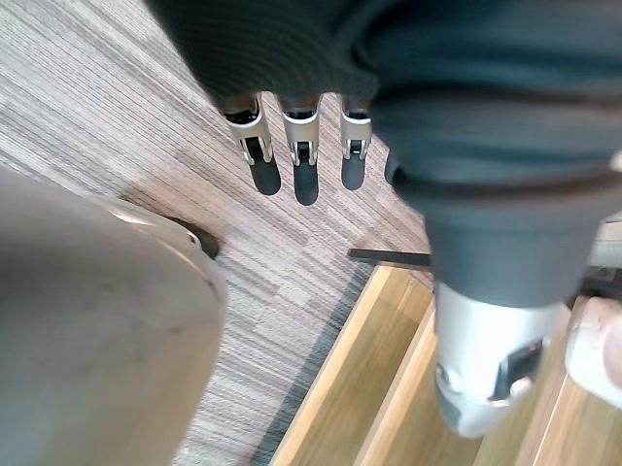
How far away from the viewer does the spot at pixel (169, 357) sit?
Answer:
approximately 14.1 cm
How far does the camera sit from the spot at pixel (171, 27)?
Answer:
approximately 6.2 cm
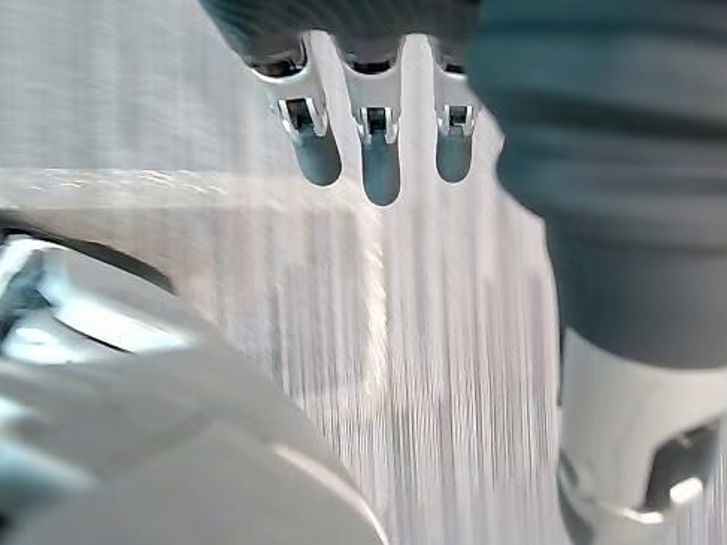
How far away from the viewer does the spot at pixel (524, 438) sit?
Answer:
approximately 71.1 cm
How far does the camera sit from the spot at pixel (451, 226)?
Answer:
approximately 62.5 cm
